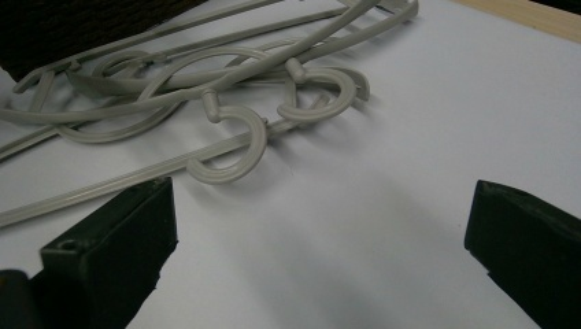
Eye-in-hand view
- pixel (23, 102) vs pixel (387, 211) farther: pixel (23, 102)
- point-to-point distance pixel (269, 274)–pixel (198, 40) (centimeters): 28
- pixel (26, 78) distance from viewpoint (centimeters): 30
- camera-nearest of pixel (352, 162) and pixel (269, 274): pixel (269, 274)
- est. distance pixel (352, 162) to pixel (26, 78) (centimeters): 33
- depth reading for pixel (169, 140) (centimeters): 26
